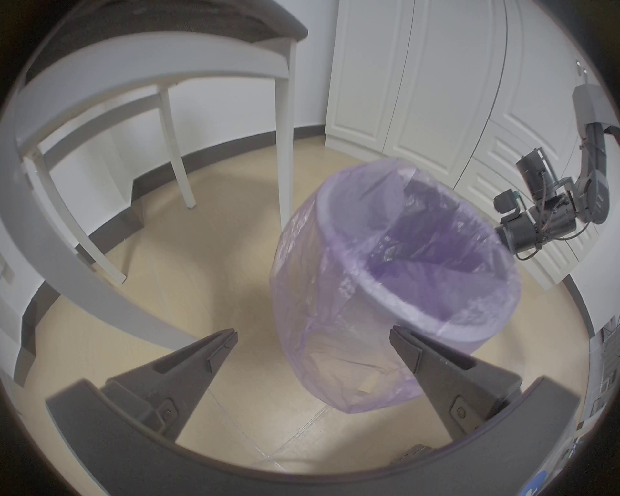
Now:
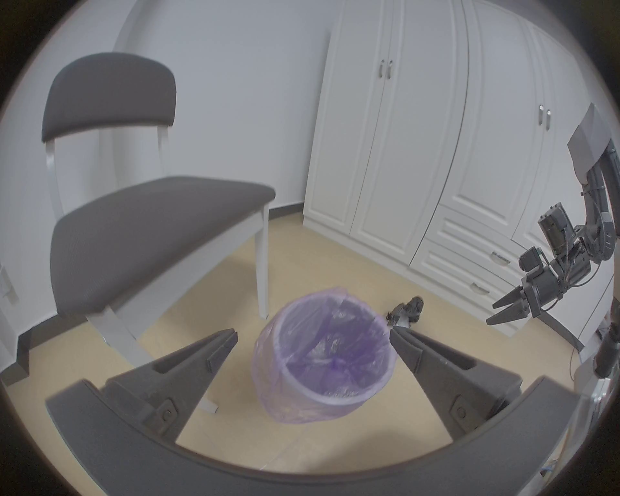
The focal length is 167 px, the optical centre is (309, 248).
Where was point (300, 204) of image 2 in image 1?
[321, 126]
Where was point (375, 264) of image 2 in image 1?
hidden
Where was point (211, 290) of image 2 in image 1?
[220, 209]
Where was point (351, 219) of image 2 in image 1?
[384, 133]
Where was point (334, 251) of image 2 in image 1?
hidden
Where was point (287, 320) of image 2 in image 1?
[336, 186]
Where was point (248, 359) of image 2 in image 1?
[268, 284]
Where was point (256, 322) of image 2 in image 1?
[277, 238]
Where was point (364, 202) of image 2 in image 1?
[401, 113]
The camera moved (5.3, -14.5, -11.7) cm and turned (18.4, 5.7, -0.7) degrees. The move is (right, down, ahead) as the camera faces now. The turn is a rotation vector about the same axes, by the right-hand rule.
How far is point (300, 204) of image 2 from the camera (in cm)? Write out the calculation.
In image 1: (321, 126)
Lens distortion: too large to triangulate
Depth ≈ 146.9 cm
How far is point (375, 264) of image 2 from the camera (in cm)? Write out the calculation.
In image 1: hidden, so can't triangulate
Depth ≈ 96.1 cm
